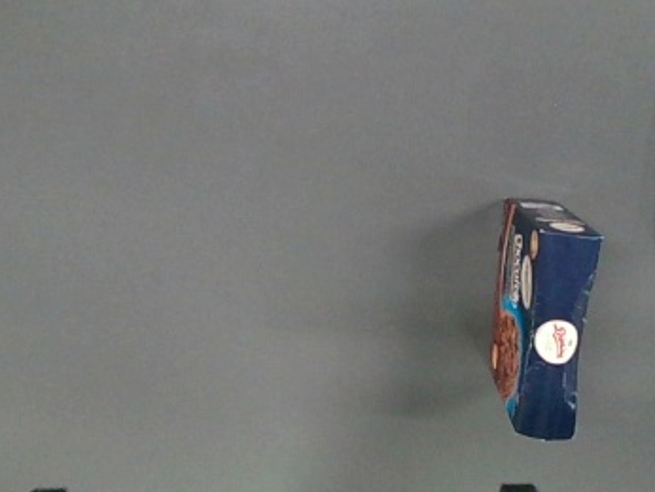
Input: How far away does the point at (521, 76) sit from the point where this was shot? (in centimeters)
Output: Roughly 53 cm from the viewpoint.
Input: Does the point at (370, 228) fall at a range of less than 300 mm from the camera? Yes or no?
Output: No
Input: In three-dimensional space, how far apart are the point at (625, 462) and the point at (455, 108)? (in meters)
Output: Straight line: 0.34 m.
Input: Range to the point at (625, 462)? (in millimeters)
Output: It's roughly 622 mm from the lens.
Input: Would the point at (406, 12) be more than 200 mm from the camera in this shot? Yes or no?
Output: Yes
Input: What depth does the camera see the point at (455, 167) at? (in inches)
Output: Around 22 in.
